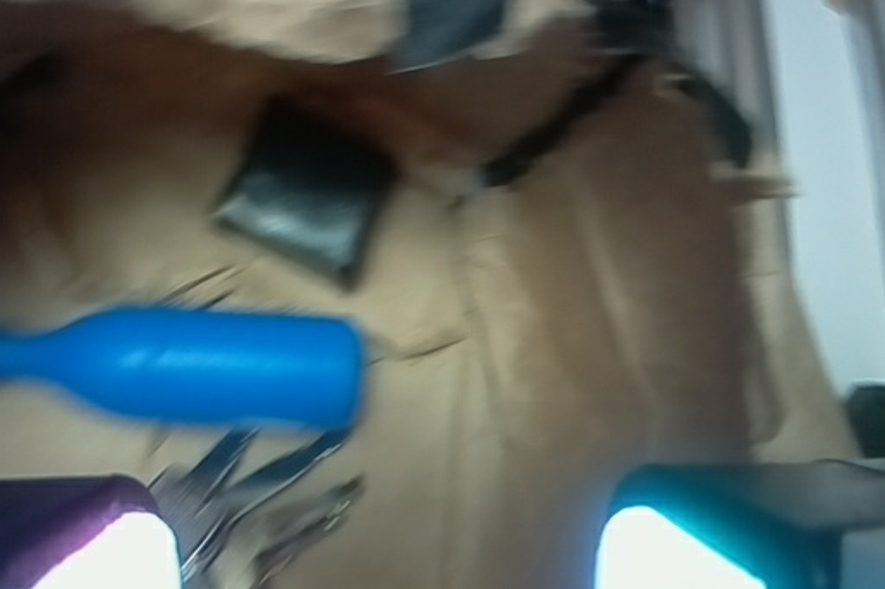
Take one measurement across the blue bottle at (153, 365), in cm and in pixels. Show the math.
Actual size: about 3.0 cm
Edges: (150, 418), (157, 309)
Apparent size = sqrt((157 - 150)^2 + (418 - 309)^2) = 109 px
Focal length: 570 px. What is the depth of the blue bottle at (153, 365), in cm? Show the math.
Depth = focal length * actual size / apparent size = 570 * 3.0 / 109 = 15.7 cm
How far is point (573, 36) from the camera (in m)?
0.09
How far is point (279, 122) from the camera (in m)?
0.17
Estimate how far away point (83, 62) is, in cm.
16.2
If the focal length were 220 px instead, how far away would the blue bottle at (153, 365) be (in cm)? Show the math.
Depth = focal length * actual size / apparent size = 220 * 3.0 / 109 = 6.1 cm
